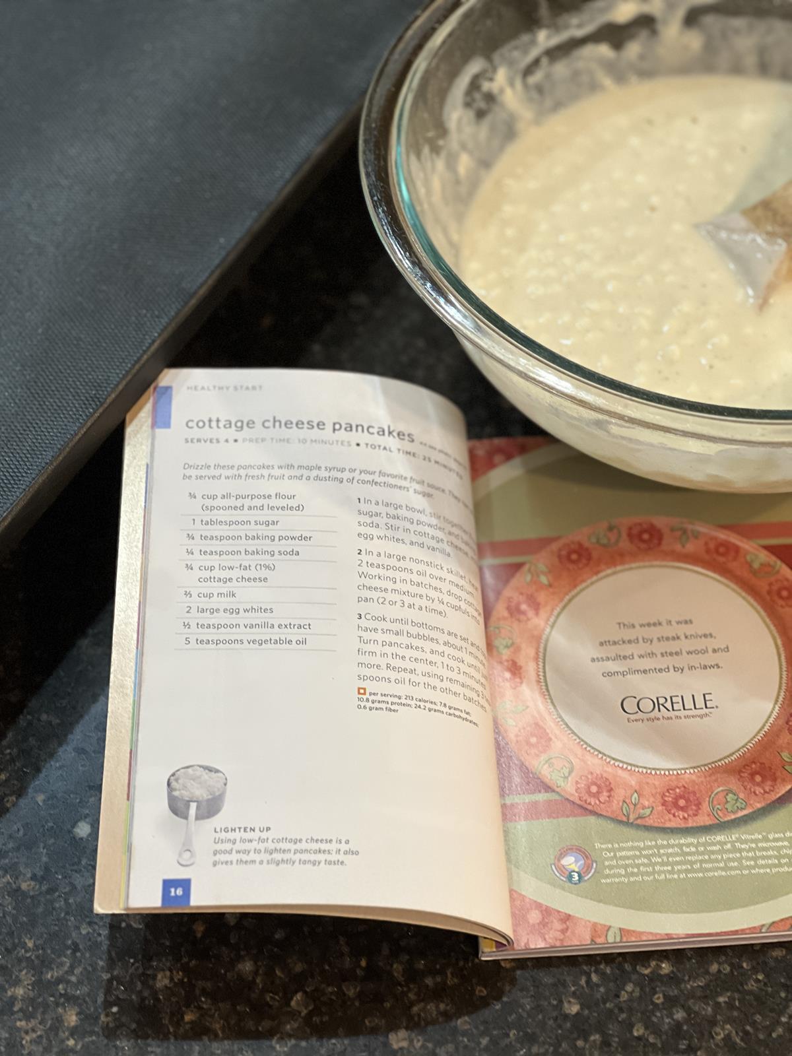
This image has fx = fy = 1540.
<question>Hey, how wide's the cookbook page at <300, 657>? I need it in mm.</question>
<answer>Approx. 119 mm.</answer>
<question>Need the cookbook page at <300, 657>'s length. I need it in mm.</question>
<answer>Approx. 175 mm.</answer>
